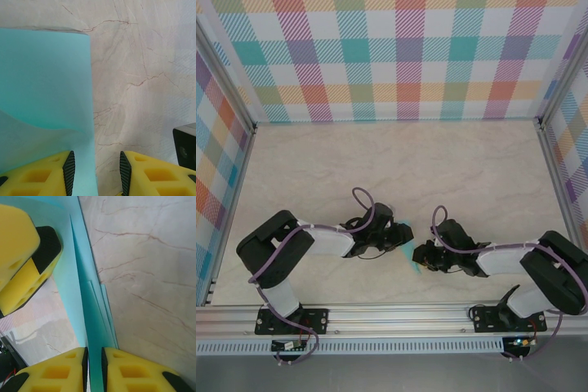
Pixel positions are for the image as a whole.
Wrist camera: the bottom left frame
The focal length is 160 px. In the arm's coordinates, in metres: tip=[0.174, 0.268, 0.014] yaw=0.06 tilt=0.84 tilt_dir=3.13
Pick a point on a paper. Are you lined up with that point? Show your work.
Paper: pixel (87, 306)
Spot straight below the gripper: (98, 352)
Error right in the picture ≈ -0.010 m
Error up in the picture ≈ 0.027 m
Picture right, in the arm's axes = (cos(yaw), sin(yaw)) = (cos(0.06), sin(0.06)) = (0.998, 0.060)
Picture up, in the arm's axes = (-sin(yaw), cos(yaw)) = (-0.060, 0.998)
Move = error right * picture right + error up * picture up = -0.010 * (0.998, 0.060) + 0.027 * (-0.060, 0.998) = (-0.012, 0.026) m
Goal = tip + move = (0.174, 0.268) + (-0.012, 0.026) = (0.162, 0.294) m
Distance to move = sqrt((-0.012)^2 + 0.026^2) = 0.029 m
Lined up (within 0.02 m)? 0.029 >= 0.02, so no
